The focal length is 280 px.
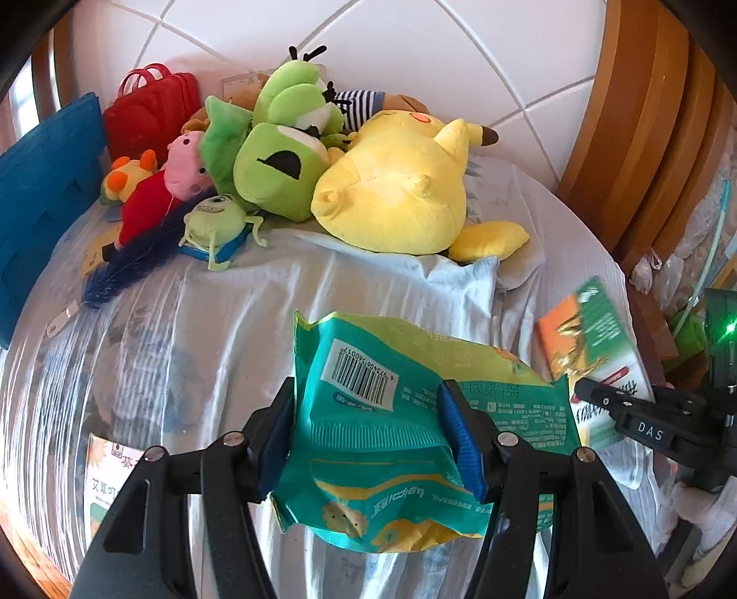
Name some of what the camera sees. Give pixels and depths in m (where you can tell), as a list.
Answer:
- teal snack bag (415,424): 0.100 m
- white tiled wall (415,55)
- light blue sheet (231,323): 0.247 m

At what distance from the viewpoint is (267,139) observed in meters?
0.237

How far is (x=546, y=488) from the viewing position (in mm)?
61

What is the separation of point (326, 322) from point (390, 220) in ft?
0.501

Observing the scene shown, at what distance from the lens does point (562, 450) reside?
107mm

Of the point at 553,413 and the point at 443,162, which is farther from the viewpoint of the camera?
the point at 443,162

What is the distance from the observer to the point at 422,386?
117 mm

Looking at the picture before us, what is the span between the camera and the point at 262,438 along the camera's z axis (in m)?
0.076

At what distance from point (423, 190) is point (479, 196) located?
0.244 meters

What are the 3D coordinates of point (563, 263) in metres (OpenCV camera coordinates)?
(0.269, -0.067, 0.320)

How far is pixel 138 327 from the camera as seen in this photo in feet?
0.783

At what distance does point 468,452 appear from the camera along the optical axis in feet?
0.255

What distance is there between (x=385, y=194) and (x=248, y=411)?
0.209 metres

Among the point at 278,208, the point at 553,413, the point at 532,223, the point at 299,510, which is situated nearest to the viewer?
the point at 299,510

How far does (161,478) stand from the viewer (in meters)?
0.053

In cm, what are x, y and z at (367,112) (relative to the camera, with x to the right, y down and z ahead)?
(0.0, -32.7, 38.4)

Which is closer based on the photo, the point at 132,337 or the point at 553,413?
the point at 553,413

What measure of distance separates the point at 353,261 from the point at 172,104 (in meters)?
0.576
